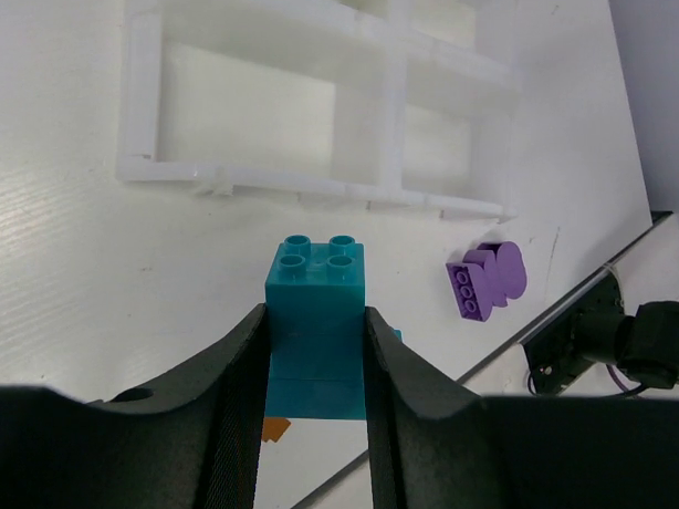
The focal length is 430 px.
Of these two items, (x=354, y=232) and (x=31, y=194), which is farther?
(x=354, y=232)

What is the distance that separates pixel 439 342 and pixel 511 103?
0.244 m

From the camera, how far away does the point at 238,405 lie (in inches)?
3.66

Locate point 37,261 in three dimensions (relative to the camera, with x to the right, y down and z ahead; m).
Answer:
(-0.198, 0.005, 0.277)

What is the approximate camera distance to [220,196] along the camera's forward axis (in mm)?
335

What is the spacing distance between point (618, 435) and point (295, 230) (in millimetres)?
342

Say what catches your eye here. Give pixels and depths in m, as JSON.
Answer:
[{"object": "tray", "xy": [143, 114], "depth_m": 0.268}]

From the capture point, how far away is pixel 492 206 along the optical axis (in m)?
0.375

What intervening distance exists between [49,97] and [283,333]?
254mm

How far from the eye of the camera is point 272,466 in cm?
36.0

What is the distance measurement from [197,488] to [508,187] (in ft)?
1.373

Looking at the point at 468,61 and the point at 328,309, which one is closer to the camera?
the point at 328,309

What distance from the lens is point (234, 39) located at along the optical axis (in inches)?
12.19

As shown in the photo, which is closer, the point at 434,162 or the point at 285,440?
the point at 285,440

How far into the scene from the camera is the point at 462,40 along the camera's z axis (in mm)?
456

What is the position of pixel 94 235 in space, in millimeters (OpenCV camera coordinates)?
(-168, -13, 293)

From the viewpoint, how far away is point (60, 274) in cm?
28.4

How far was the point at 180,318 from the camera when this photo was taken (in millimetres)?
322
